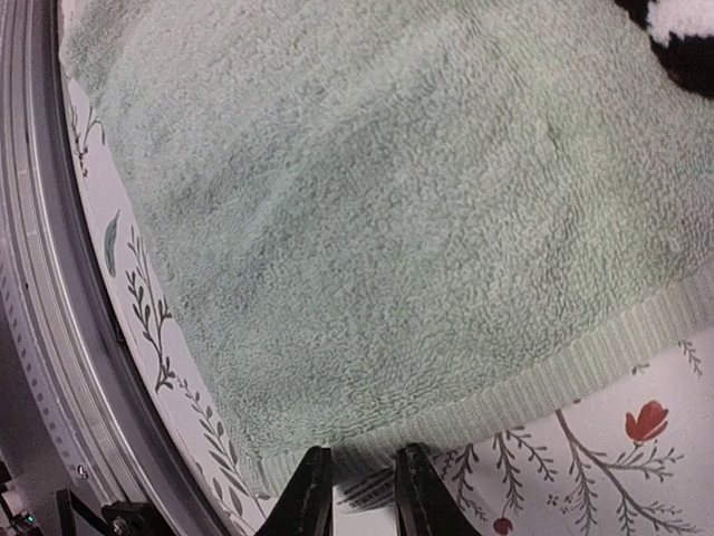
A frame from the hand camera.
The sage-green towel near <427, 214> is the target. How far do I shift sideways and vertically to align?
Right: 1.4 centimeters, up: 6.1 centimeters

Determine if the end effector, advanced 0.9 centimeters along its pointing direction, would still be short of the sage-green towel near <427, 214>. (Y/N)
Y

